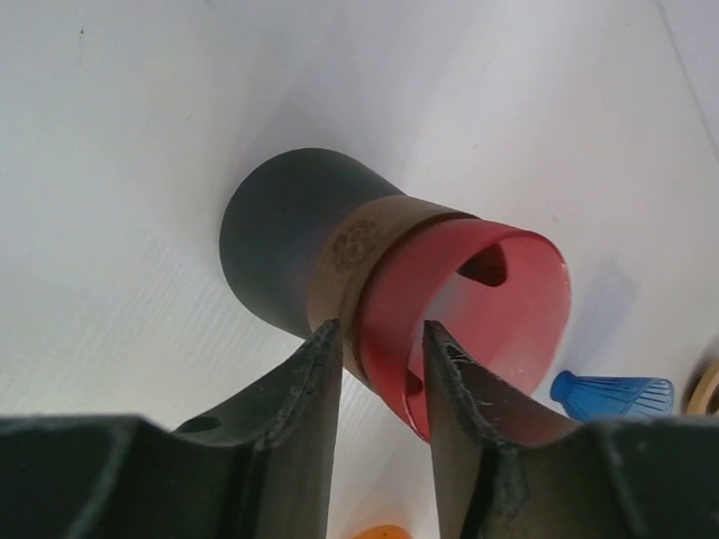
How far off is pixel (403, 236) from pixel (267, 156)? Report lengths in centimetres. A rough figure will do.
10 centimetres.

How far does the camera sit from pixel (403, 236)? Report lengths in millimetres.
146 millimetres.

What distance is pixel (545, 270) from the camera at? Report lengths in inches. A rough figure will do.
6 inches.

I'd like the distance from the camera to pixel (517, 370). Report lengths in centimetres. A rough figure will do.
18 centimetres.

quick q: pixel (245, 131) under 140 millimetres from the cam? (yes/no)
No.

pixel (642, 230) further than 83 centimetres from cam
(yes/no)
No.

